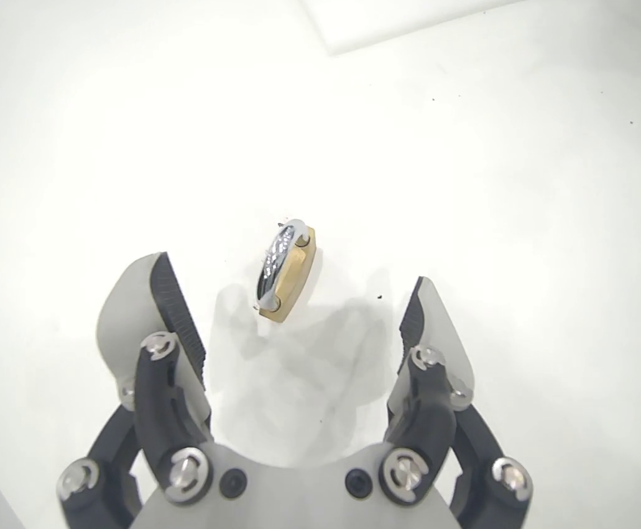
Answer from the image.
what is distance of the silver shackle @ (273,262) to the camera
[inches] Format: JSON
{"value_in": 5}
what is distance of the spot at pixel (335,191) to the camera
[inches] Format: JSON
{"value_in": 7}
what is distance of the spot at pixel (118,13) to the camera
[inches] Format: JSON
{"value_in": 8}
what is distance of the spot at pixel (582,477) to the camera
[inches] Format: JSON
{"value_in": 6}
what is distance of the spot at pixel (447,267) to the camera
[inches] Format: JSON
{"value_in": 7}
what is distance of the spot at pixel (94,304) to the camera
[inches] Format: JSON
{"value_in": 6}
